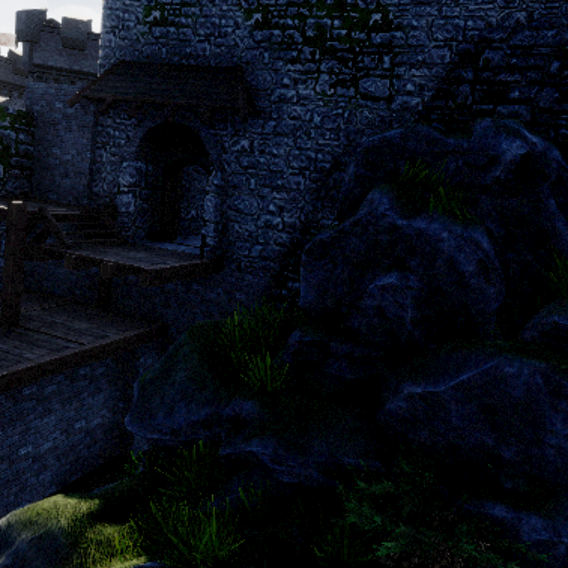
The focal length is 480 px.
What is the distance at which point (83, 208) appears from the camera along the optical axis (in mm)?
16281

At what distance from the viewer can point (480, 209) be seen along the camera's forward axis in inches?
336

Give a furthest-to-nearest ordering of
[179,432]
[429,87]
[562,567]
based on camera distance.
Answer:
[429,87] → [179,432] → [562,567]

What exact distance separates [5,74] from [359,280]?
50.6 metres

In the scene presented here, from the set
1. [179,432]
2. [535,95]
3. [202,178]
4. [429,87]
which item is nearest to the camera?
[179,432]

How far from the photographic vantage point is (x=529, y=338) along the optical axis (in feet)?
24.4

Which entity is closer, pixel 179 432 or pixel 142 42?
pixel 179 432

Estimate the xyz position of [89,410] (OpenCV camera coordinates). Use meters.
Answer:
(-5.18, 3.38, 14.69)

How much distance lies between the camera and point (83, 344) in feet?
44.1

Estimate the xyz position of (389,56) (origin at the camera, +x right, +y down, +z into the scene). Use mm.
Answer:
(2721, -5844, 11521)

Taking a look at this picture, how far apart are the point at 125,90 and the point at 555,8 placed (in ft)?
39.0

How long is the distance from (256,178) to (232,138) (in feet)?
4.54

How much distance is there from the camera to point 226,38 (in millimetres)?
13622

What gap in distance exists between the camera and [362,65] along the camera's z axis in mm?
11877

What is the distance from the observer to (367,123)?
12.0 meters

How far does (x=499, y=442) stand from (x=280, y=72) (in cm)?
1081

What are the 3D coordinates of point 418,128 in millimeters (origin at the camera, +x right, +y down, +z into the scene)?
(2767, -3200, 9269)

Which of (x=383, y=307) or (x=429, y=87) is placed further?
(x=429, y=87)

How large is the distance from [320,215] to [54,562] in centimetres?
854

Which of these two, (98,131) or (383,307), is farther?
(98,131)

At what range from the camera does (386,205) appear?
8.39m

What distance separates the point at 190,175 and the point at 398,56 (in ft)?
31.2

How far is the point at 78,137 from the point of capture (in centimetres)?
1645
